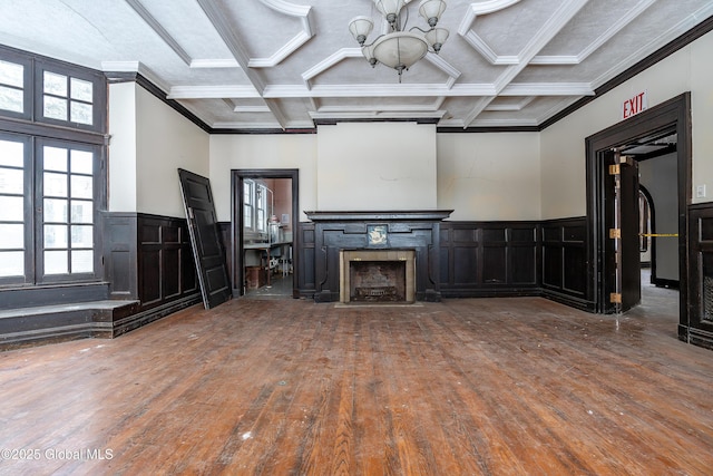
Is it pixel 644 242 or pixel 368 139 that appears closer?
pixel 368 139

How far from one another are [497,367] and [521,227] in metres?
3.83

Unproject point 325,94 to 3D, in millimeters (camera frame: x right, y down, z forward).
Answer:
(-412, -1932, 4453)

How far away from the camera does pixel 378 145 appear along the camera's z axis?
5.48m

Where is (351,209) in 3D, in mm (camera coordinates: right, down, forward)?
(-83, -477, 5457)

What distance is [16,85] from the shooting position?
3295 millimetres

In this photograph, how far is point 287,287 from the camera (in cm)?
679

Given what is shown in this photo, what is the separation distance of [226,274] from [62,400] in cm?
365

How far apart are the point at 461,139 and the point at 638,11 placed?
2993mm

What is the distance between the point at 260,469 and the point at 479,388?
1452 millimetres

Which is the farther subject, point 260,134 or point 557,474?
point 260,134

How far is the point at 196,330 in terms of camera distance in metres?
3.67

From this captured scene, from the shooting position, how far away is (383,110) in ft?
17.0

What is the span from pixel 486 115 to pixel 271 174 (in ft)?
12.4

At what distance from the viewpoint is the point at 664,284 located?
6625 mm

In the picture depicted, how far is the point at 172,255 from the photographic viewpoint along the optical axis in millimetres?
4598

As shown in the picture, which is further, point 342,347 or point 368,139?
point 368,139

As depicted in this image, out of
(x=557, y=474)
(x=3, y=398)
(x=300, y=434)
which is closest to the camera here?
(x=557, y=474)

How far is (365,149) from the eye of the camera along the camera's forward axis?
5.48 m

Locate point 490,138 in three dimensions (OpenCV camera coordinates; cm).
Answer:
(237, -175, 584)

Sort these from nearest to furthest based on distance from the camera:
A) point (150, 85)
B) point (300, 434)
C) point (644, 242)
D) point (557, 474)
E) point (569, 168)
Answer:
point (557, 474)
point (300, 434)
point (150, 85)
point (569, 168)
point (644, 242)

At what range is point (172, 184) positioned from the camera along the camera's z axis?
4.63 meters

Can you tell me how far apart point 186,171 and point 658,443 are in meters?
5.62
